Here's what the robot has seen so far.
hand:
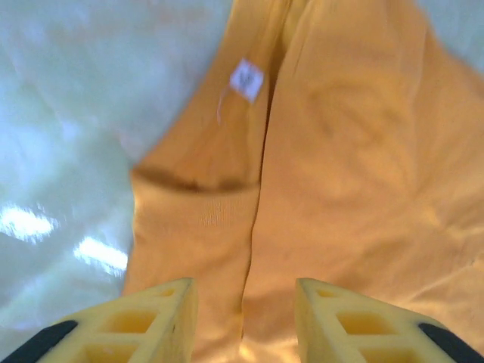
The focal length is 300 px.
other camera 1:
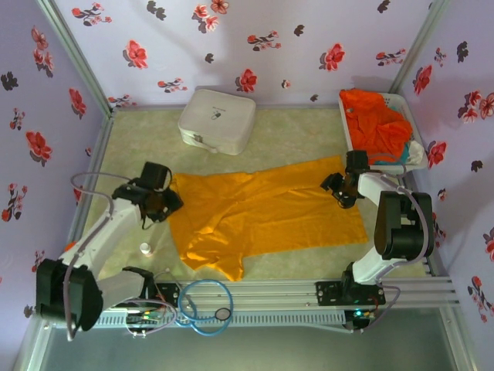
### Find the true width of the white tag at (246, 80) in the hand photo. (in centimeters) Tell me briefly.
1.8cm or so.

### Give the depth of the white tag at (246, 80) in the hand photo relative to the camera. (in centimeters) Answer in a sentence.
It's about 16.4cm away.

